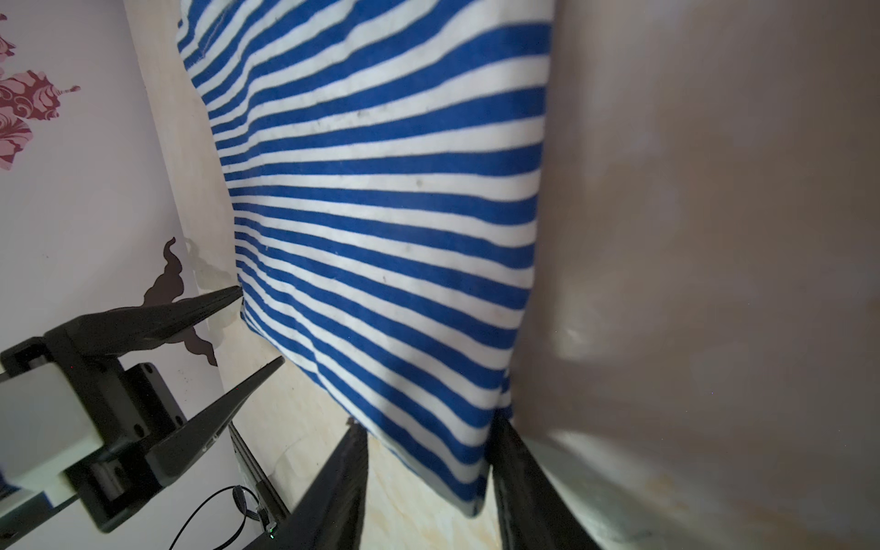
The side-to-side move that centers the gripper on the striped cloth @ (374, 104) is 1.3 centimetres left.
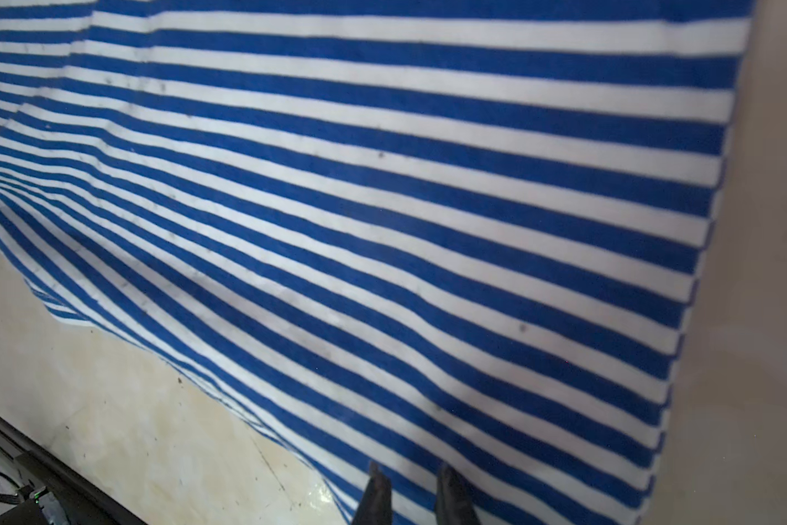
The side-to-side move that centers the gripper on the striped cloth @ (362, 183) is 1.1 centimetres left.
